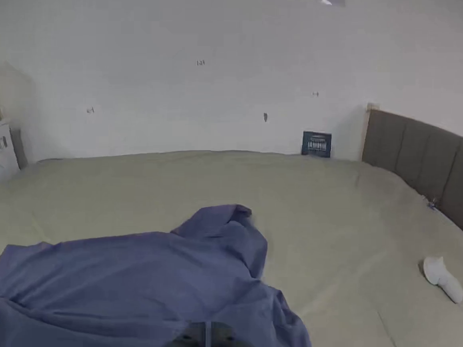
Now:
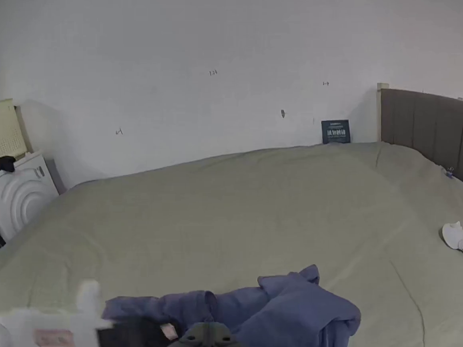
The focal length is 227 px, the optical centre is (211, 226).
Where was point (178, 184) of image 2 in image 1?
[143, 174]
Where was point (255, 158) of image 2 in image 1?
[229, 158]
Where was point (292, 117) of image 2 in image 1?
[273, 122]
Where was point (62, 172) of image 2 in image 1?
[26, 145]
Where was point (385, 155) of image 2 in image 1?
[366, 177]
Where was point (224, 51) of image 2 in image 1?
[217, 43]
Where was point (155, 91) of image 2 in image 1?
[137, 73]
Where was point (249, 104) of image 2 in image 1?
[232, 102]
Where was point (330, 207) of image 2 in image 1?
[305, 223]
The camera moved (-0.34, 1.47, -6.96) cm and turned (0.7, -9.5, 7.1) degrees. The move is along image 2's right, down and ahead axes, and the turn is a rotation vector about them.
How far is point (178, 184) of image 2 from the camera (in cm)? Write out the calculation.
In image 1: (143, 174)
Lens distortion: small
With the camera's turn undone = (143, 174) rotated by (-0.7, 9.5, -7.1) degrees = (177, 185)
Disparity in x = 177 - 178 = -1 px, too small to triangulate
Depth ~ 95.2 cm
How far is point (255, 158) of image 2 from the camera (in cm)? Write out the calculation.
In image 1: (229, 158)
Lens distortion: small
With the camera's turn undone = (229, 158) rotated by (-0.7, 9.5, -7.1) degrees = (259, 155)
Disparity in x = 259 - 255 = 4 px, too small to triangulate
Depth ~ 106.3 cm
